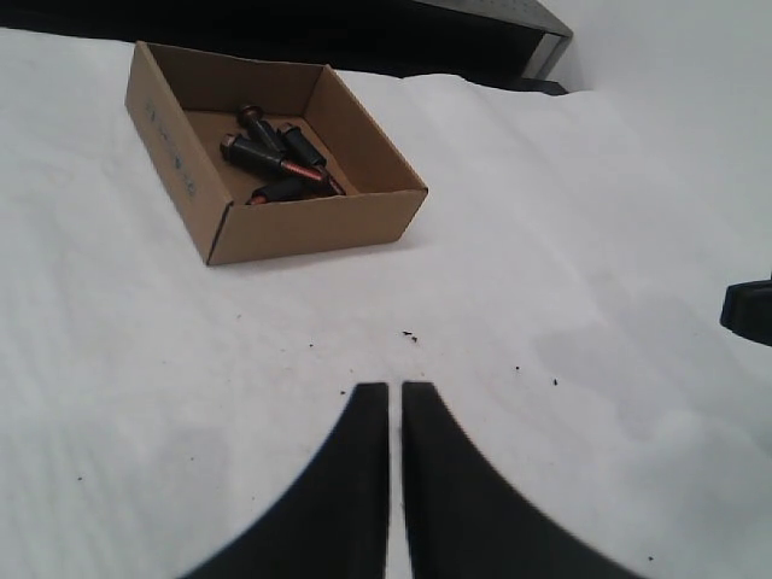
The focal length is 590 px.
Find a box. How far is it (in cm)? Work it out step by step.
Location: (186, 93)
Edges: (147, 149), (424, 185)
Apparent size = √((424 - 147)² + (185 - 149)²) = 279 px
Actual size ≈ 18.0 cm
Distance from the camera = focal length × actual size / apparent size = 590 × 18.0 / 279 = 38.1 cm
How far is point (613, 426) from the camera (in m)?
0.397
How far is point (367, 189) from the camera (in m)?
0.451
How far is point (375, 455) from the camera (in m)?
0.088
